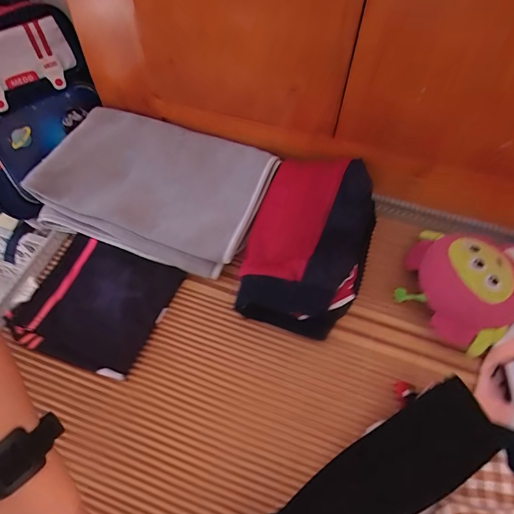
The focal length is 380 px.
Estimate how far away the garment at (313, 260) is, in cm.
58.7
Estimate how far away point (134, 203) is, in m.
0.626
